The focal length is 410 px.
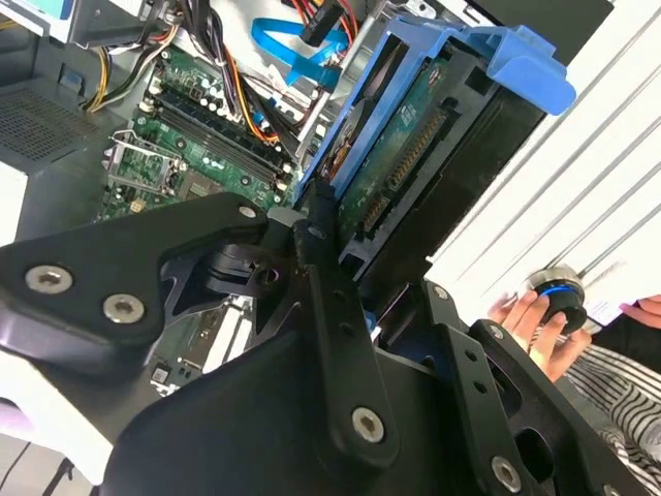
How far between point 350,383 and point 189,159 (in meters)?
0.404

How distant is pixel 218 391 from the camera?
0.221 ft

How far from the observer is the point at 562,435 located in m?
0.091

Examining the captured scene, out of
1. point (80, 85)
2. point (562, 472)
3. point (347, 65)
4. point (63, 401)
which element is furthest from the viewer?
point (80, 85)

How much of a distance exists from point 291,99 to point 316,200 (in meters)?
0.249

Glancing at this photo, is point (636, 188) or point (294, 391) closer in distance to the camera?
point (294, 391)

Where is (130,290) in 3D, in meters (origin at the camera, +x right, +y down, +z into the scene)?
(-0.035, 0.008, 0.072)

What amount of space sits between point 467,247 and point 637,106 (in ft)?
0.694

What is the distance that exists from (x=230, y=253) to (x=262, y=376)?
41mm

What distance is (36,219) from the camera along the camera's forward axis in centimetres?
34.2

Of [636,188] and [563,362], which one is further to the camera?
[563,362]

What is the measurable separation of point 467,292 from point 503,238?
8.6 centimetres

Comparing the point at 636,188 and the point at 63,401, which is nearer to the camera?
the point at 63,401

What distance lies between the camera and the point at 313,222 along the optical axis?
0.128 meters

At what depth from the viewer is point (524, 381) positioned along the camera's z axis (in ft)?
0.344

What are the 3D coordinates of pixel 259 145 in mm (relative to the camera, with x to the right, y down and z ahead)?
(-68, -98, 401)

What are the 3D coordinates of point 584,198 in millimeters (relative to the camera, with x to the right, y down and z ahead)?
(275, -50, 438)

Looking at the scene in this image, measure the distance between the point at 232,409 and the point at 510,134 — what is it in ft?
0.291

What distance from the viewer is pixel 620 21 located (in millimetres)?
357

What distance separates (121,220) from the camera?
86mm

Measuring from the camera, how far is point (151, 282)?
76 mm

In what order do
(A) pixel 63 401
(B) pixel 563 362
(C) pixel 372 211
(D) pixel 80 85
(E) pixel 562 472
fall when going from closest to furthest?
(A) pixel 63 401
(E) pixel 562 472
(C) pixel 372 211
(D) pixel 80 85
(B) pixel 563 362

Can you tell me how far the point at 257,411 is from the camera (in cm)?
6.7
